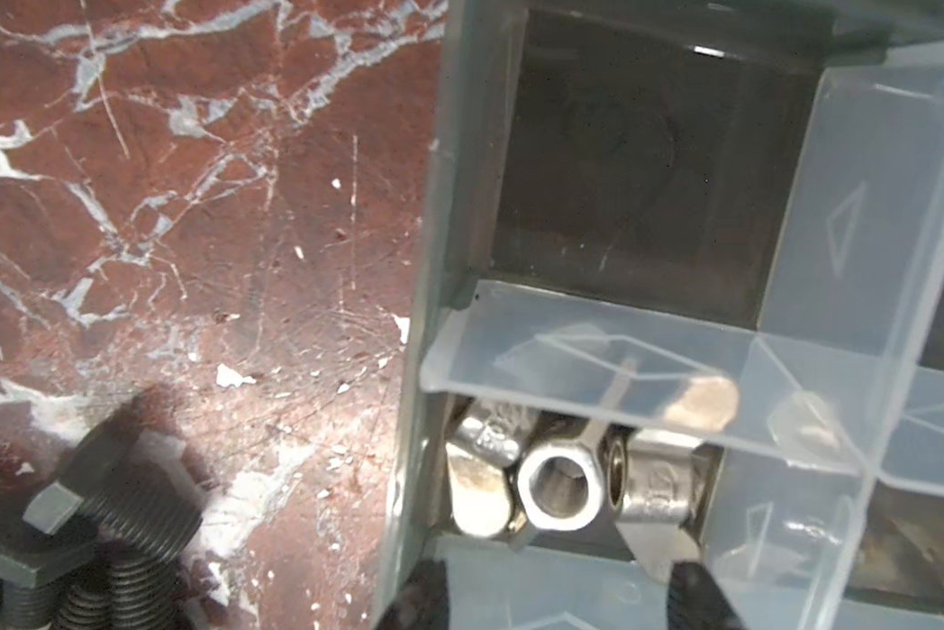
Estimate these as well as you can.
Q1. Distance from the jaw tips to the silver nut at column 558, row 489 along the approach axis in centimeters? Answer in JSON.
A1. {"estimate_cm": 3.5}

